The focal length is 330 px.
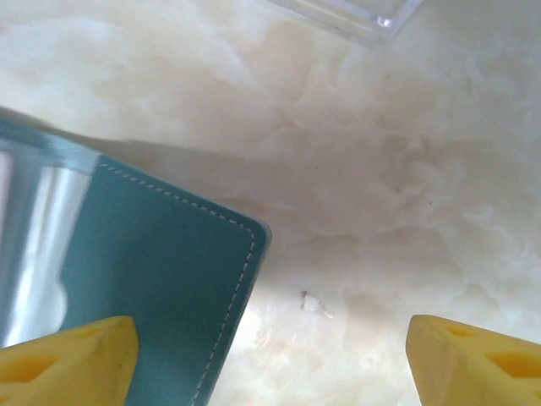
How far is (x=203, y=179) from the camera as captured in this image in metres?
0.114

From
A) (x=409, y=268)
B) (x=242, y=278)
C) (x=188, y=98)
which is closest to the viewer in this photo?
(x=242, y=278)

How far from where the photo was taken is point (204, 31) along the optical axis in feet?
0.346

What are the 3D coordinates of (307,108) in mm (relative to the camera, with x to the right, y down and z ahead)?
(13, -33, 114)

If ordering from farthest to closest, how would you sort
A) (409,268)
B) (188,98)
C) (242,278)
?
(409,268)
(188,98)
(242,278)

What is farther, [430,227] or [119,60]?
[430,227]

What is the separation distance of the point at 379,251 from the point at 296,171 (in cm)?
4.5

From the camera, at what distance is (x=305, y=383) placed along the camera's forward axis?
13.4 centimetres

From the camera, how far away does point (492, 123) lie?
123 millimetres

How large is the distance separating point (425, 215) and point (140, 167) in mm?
105

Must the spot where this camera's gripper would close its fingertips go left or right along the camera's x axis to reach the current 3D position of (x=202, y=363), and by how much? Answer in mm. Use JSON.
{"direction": "left", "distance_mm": 19}

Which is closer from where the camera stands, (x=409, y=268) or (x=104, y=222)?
(x=104, y=222)

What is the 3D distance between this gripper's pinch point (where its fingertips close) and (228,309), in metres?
0.015

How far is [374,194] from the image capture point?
122 millimetres

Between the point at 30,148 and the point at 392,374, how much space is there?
0.516ft

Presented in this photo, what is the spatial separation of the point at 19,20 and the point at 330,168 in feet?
0.352

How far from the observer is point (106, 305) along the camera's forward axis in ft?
0.316

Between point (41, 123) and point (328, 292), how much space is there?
0.375 feet

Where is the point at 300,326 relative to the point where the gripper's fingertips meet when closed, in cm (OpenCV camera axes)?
(1.1, 1.1, 3.5)

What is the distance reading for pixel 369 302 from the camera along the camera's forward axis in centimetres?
13.0

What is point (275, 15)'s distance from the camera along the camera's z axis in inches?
4.21

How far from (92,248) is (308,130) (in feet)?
0.256

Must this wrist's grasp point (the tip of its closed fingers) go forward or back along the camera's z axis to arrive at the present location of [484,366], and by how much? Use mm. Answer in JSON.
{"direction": "back", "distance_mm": 30}

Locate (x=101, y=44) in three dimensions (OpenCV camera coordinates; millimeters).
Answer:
(-53, -51, 103)

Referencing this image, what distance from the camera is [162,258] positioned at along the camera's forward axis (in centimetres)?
9.2

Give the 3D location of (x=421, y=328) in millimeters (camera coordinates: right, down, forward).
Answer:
(39, 32, 86)
